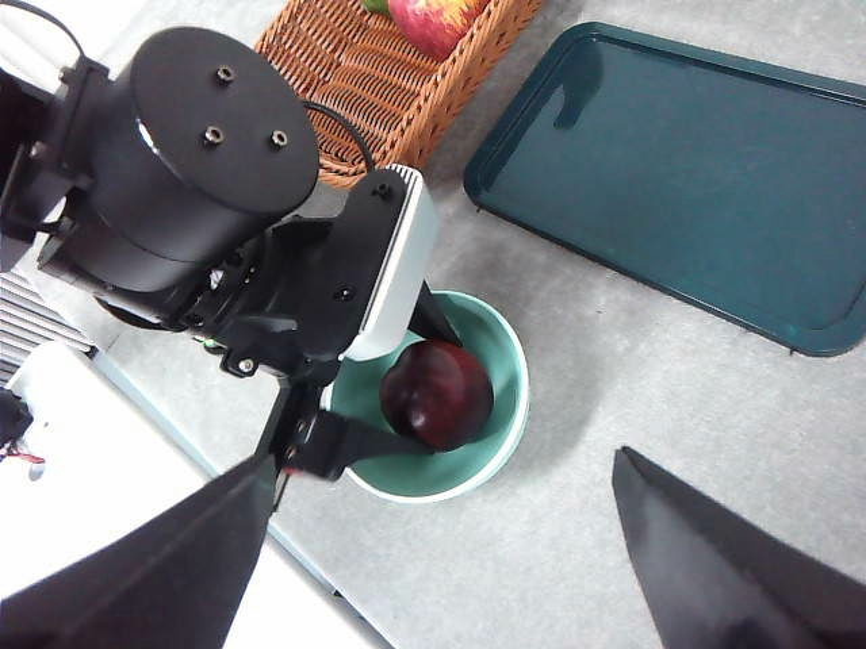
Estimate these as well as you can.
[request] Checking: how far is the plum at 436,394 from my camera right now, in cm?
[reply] Maybe 30.5 centimetres.
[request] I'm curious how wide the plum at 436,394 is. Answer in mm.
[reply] About 59 millimetres, judging by the image.
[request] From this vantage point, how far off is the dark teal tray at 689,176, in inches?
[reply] The dark teal tray at 689,176 sits about 14.9 inches away.
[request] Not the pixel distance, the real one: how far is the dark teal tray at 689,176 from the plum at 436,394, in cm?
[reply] Around 21.4 centimetres, point to point.
